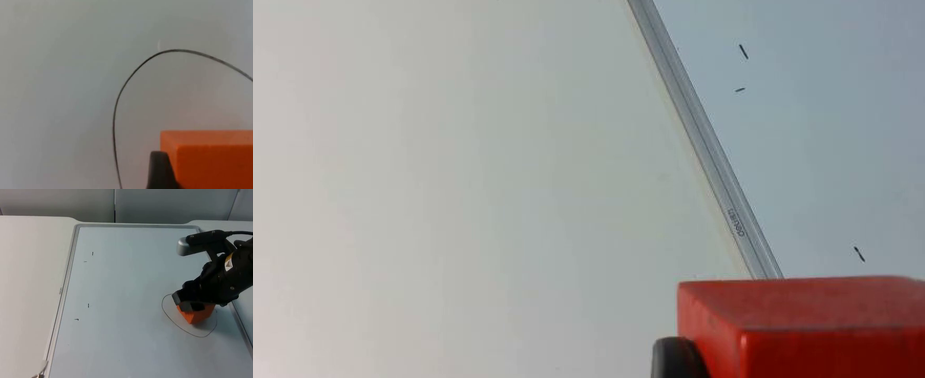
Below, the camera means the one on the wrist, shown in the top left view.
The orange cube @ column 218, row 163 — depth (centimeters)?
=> 9.9 cm.
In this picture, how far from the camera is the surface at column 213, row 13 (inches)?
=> 6.1 in.
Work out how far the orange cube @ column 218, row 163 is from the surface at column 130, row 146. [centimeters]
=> 6.0 cm.
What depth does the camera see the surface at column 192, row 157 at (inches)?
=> 3.9 in.
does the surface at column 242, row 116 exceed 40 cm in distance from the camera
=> Nope.
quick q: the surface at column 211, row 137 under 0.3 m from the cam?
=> Yep.
